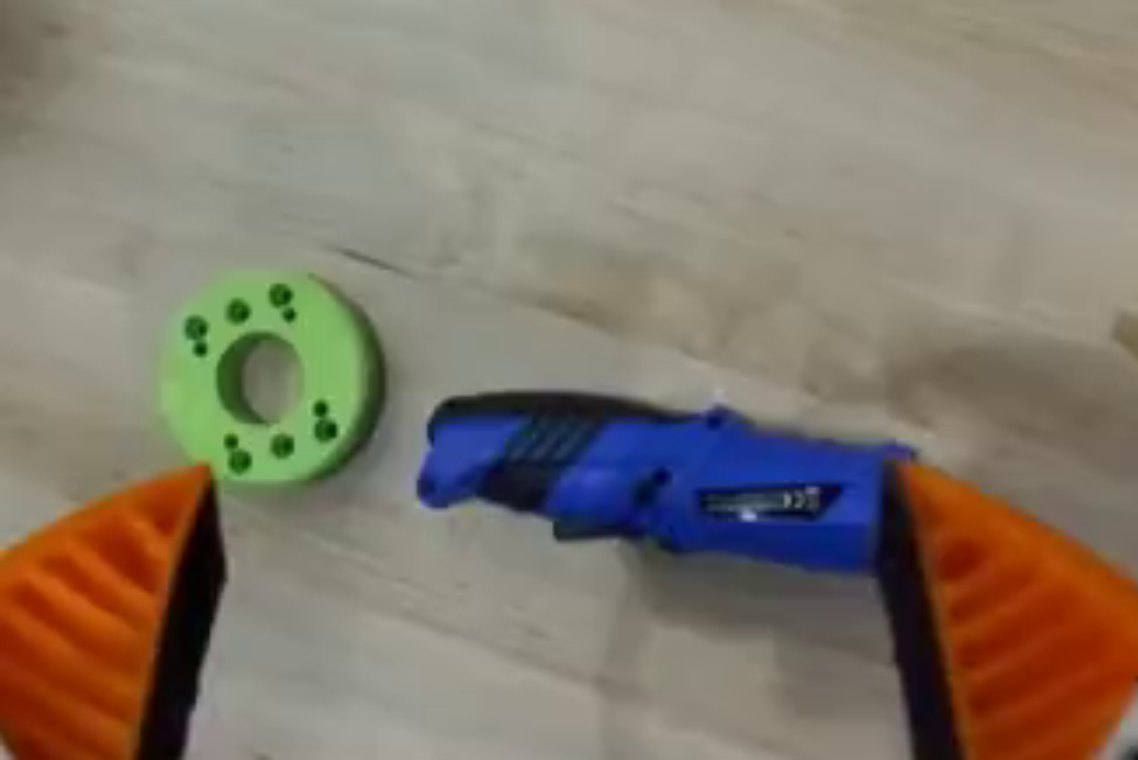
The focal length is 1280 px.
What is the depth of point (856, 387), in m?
0.488
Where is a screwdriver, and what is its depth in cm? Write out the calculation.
Position in the image: (663, 478)
Edge pixels: (654, 542), (670, 410)
Apparent size = √((670 − 654)² + (542 − 410)²) = 133 px
Physical size ≈ 4.9 cm
Distance from the camera = focal length × physical size ÷ apparent size = 1280 × 4.9 ÷ 133 = 47.2 cm
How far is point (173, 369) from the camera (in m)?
0.522
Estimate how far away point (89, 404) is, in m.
0.551
